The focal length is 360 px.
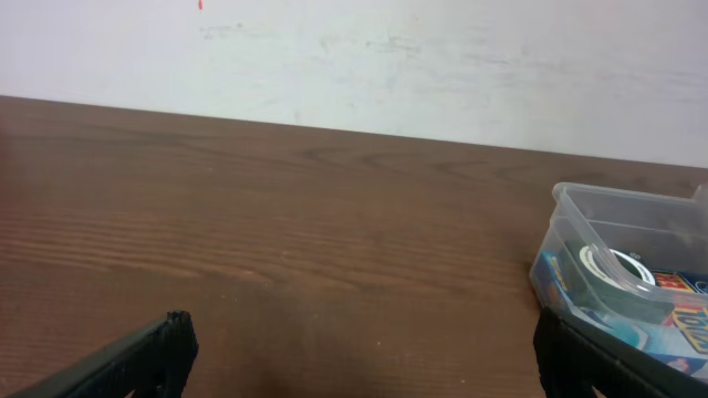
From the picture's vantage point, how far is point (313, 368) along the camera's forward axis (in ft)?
0.831

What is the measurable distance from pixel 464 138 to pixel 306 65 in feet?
0.936

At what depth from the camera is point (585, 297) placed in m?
0.279

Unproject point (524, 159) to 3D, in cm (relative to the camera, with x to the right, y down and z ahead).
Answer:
(27.8, -6.7, 59.3)

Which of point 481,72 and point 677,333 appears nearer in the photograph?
point 677,333

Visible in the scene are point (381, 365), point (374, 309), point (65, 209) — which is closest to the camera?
point (381, 365)

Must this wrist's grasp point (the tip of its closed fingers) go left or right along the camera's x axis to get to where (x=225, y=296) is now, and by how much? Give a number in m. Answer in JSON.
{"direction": "left", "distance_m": 0.108}

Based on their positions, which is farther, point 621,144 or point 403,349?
point 621,144

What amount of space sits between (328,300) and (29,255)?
25.9 centimetres

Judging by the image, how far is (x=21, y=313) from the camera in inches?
10.25

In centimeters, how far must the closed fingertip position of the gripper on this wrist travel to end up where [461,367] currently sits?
21.2

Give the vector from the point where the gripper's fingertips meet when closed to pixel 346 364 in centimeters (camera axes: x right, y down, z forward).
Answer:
(-0.6, 8.5, 16.4)

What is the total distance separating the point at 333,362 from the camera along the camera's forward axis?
26.0 cm

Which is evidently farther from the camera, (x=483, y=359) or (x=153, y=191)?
(x=153, y=191)

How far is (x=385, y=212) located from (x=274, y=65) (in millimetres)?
297

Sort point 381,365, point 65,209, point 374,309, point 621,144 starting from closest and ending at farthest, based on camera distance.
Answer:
point 381,365 < point 374,309 < point 65,209 < point 621,144

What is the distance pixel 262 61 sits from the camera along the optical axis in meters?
0.541

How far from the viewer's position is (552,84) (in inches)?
22.26

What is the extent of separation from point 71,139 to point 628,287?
62.5 cm

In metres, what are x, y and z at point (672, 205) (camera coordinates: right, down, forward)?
(0.285, 0.005, 0.322)

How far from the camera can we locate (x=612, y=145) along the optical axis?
62.2 centimetres

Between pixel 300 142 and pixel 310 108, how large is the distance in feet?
0.224

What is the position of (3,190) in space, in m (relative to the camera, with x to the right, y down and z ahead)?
(-0.370, -0.010, 0.373)

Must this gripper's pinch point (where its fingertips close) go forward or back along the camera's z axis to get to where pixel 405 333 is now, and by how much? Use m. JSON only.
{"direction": "forward", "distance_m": 0.192}

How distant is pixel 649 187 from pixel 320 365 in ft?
1.949

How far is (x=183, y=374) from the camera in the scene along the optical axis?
0.091 meters

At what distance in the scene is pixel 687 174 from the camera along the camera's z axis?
627mm
